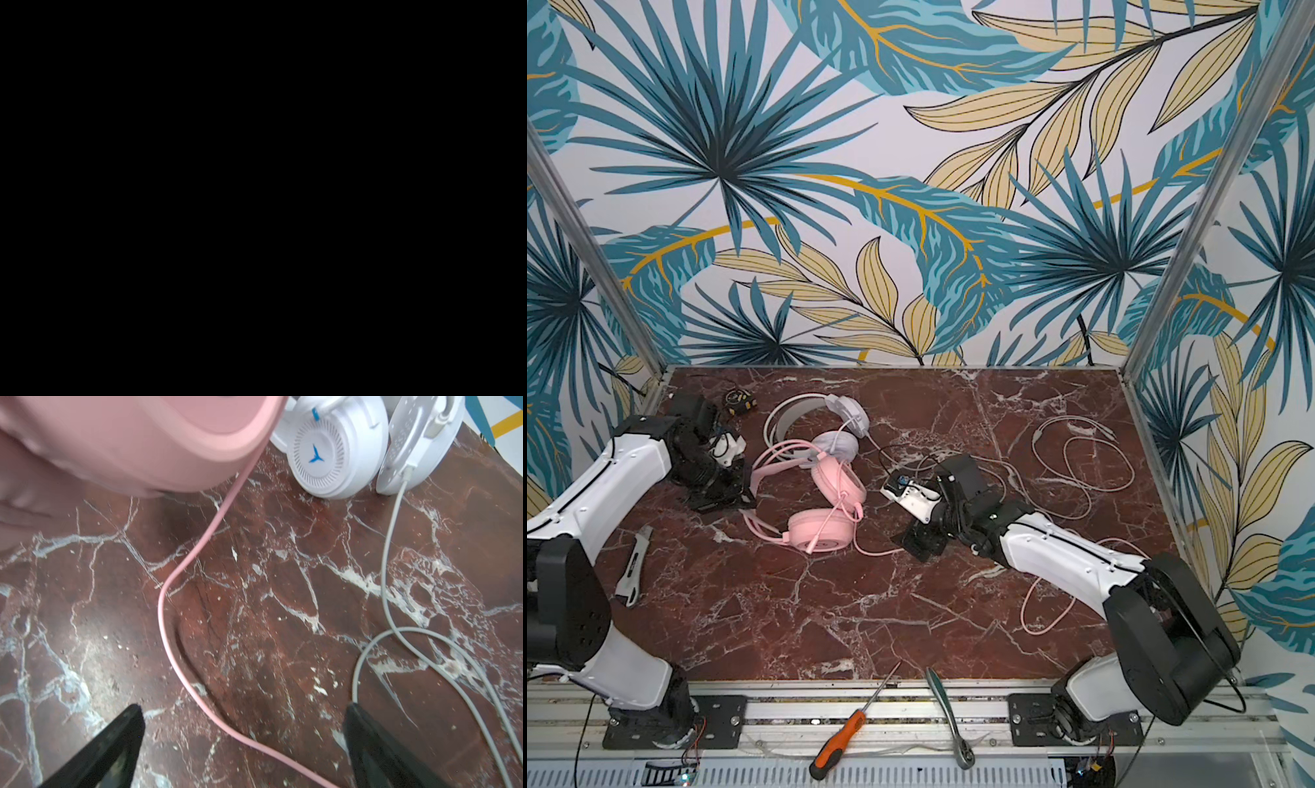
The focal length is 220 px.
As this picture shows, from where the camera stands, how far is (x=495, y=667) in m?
0.232

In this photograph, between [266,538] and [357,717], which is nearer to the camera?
[357,717]

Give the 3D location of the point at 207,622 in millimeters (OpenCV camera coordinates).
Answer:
(-50, 26, 200)

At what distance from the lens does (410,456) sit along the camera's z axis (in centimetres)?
21.0

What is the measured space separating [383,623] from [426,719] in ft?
0.267

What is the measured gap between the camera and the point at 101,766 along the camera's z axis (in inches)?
2.55

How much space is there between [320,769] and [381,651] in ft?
0.357

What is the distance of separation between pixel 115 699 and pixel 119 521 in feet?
0.529

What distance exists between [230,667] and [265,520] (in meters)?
0.149

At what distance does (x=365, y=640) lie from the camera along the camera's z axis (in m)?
0.219

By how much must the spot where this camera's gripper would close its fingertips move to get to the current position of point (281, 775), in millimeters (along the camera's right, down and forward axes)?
(24, 82, 78)

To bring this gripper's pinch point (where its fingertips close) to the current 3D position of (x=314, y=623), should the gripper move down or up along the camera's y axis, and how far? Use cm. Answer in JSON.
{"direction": "up", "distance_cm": 2.1}

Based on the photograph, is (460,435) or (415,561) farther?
(460,435)

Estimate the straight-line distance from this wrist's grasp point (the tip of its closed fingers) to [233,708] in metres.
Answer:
0.097

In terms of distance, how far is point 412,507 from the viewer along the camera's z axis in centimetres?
28.3

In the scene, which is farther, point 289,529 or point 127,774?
point 289,529

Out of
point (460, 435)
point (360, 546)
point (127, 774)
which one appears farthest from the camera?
point (460, 435)

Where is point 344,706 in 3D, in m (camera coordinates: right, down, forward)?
(0.069, 0.091, 0.197)

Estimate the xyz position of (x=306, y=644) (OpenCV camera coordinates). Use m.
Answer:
(0.040, 0.045, 0.208)

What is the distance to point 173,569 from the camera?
210 mm

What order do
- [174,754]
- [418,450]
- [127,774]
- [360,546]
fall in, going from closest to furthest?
[127,774] < [174,754] < [418,450] < [360,546]

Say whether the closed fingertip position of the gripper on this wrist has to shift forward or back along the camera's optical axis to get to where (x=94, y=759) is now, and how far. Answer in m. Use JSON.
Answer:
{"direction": "back", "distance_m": 0.032}

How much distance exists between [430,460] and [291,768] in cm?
27.4

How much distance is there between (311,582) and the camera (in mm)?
229

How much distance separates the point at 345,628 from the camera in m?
0.220

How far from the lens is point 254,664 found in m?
0.195
